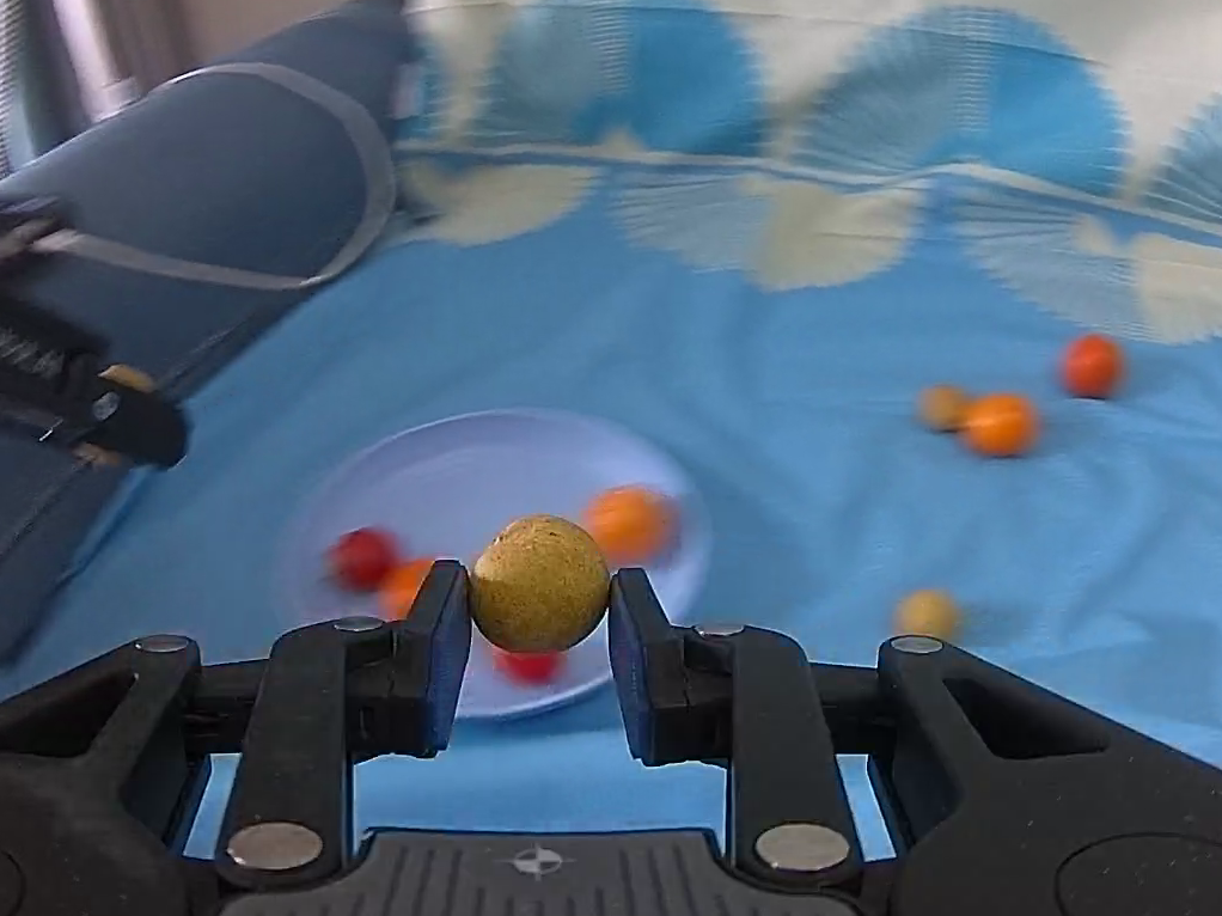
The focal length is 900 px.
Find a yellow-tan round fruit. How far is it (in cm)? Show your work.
Location: (539, 581)
Opposite edges: (470, 584), (608, 584)
Apparent size = 608 − 470 = 138 px
Actual size ≈ 1.9 cm
Distance from the camera = focal length × actual size / apparent size = 900 × 1.9 / 138 = 12.4 cm
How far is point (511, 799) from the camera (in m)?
0.309
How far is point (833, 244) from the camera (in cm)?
61.7
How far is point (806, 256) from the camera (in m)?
0.607
